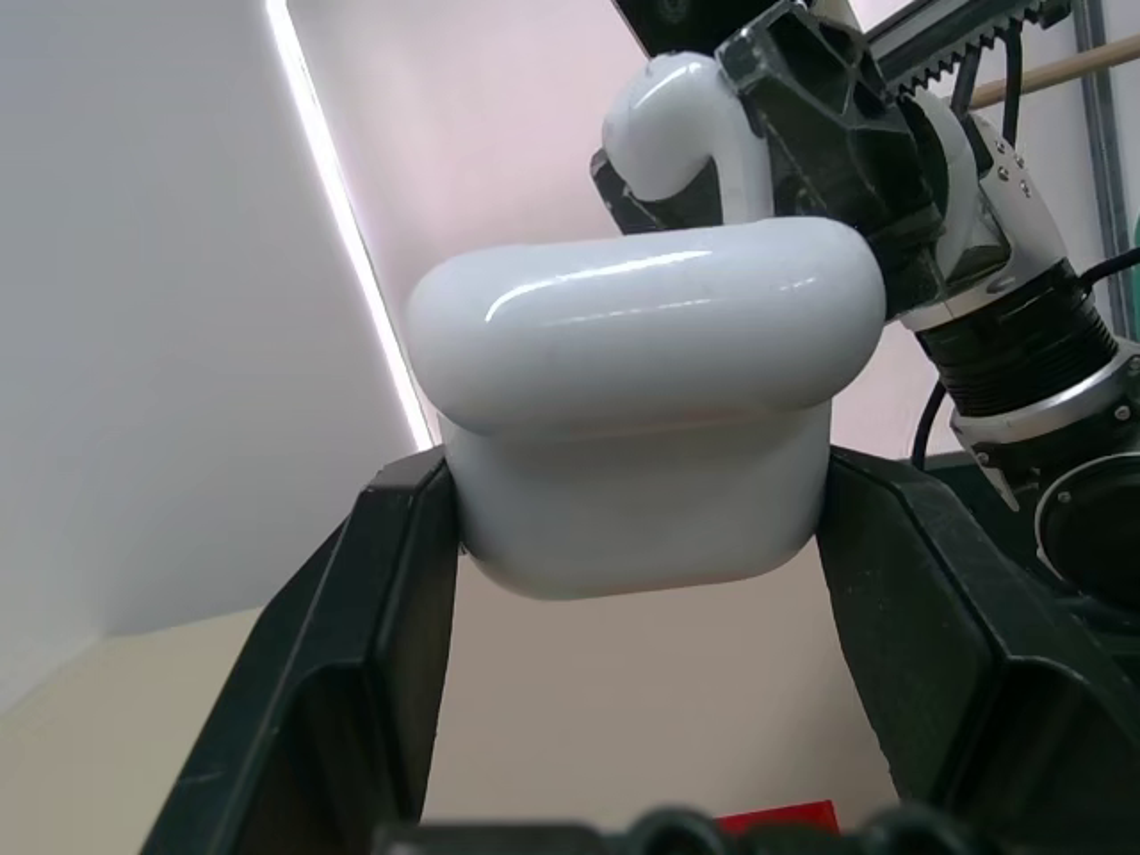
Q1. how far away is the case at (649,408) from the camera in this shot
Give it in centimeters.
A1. 7.4 cm.

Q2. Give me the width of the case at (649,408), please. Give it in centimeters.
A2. 4.5 cm.

